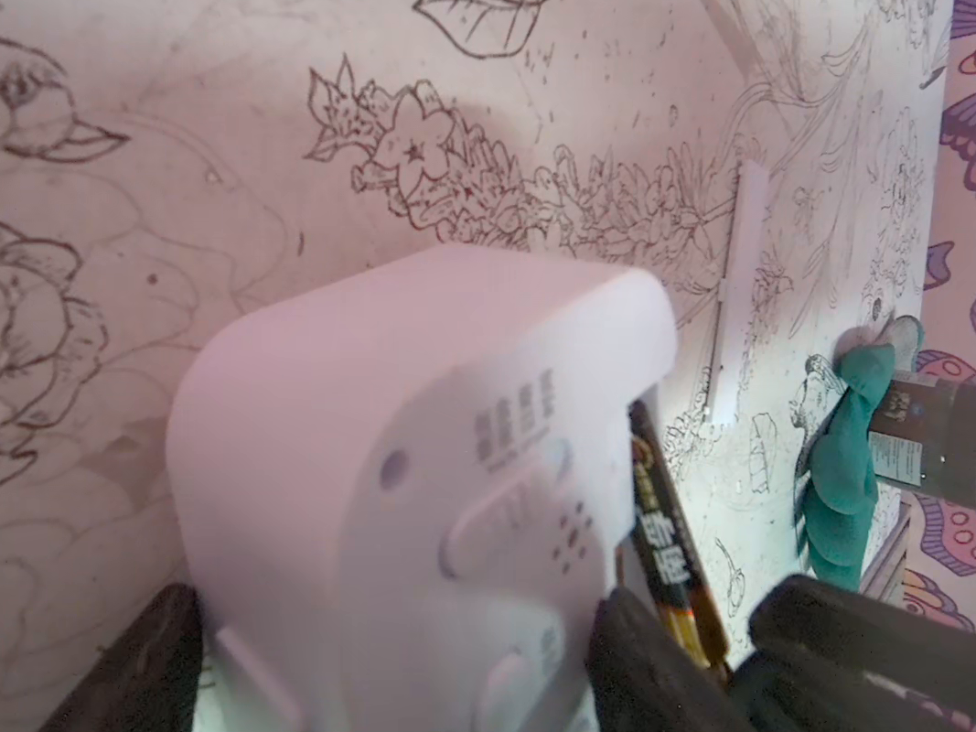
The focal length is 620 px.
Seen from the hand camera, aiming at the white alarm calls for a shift up.
